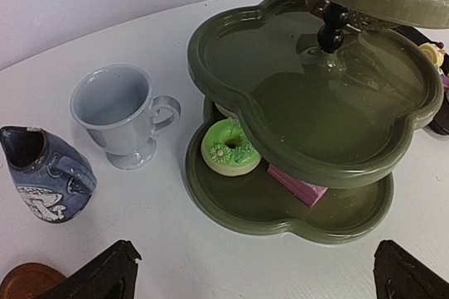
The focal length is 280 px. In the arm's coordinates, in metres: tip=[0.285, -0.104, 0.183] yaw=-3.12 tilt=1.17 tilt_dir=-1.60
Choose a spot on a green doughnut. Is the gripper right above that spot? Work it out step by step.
Green doughnut: pixel (227, 151)
Going straight down, the gripper lands at: (234, 297)
Error right in the image ≈ -0.015 m
Error up in the image ≈ 0.144 m
Image right, in the arm's axes = (cos(yaw), sin(yaw)) = (cos(-3.12), sin(-3.12)) = (-1.000, -0.022)
Image up, in the arm's axes = (-sin(yaw), cos(yaw)) = (0.022, -1.000)
Move = error right × image right + error up × image up = -0.015 × (-1.000, -0.022) + 0.144 × (0.022, -1.000) = (0.018, -0.144) m
Goal = tip + move = (0.285, -0.104) + (0.018, -0.144) = (0.303, -0.248) m
Distance to move = √(0.018² + (-0.144)²) = 0.145 m
Lined up (within 0.02 m)? 0.145 ≥ 0.02, so no
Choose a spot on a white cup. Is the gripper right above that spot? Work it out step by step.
White cup: pixel (113, 103)
Going straight down, the gripper lands at: (234, 297)
Error right in the image ≈ -0.150 m
Error up in the image ≈ 0.180 m
Image right, in the arm's axes = (cos(yaw), sin(yaw)) = (cos(-3.12), sin(-3.12)) = (-1.000, -0.022)
Image up, in the arm's axes = (-sin(yaw), cos(yaw)) = (0.022, -1.000)
Move = error right × image right + error up × image up = -0.150 × (-1.000, -0.022) + 0.180 × (0.022, -1.000) = (0.154, -0.177) m
Goal = tip + move = (0.285, -0.104) + (0.154, -0.177) = (0.439, -0.281) m
Distance to move = √(0.154² + (-0.177)²) = 0.235 m
Lined up (within 0.02 m)? 0.235 ≥ 0.02, so no
